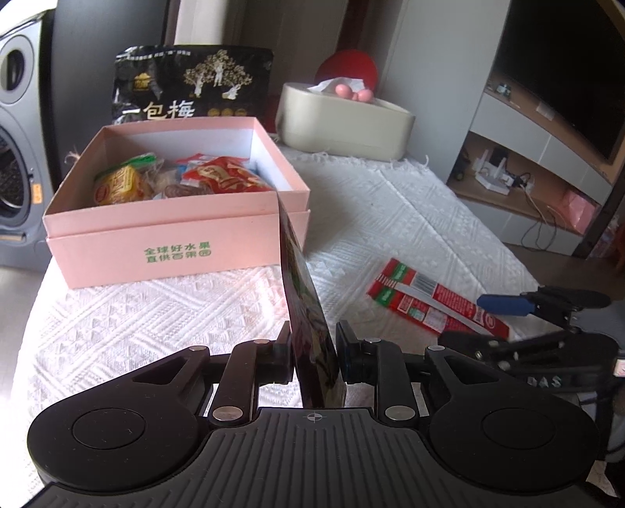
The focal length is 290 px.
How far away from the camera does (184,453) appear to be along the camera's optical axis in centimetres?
4.5

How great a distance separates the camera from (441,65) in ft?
2.776

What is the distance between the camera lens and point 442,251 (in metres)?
0.312

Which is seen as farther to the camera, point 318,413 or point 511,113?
point 511,113

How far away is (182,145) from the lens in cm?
31.2

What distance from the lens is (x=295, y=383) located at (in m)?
0.165

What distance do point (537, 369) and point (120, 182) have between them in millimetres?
331

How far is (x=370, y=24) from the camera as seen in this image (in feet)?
2.966

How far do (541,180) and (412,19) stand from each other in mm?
1572

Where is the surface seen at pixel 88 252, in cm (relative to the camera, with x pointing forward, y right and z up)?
(15.8, -15.5, 0.4)

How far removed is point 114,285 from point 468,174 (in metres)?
1.741

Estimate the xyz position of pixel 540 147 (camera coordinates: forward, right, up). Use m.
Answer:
(1.109, 1.192, 0.577)

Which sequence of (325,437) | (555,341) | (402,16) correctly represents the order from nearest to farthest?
(325,437) < (555,341) < (402,16)

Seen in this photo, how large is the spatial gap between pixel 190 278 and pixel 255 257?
53 millimetres

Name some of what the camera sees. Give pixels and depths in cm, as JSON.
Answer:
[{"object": "cream tissue box", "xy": [344, 124], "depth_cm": 42.7}, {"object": "black snack bag", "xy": [191, 90], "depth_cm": 34.1}, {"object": "open pink box", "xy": [175, 243], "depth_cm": 18.5}, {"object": "packet", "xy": [429, 301], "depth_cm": 22.8}]

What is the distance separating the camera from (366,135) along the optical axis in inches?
17.71

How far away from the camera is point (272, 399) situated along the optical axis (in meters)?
0.154

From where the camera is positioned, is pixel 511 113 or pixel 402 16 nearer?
pixel 402 16
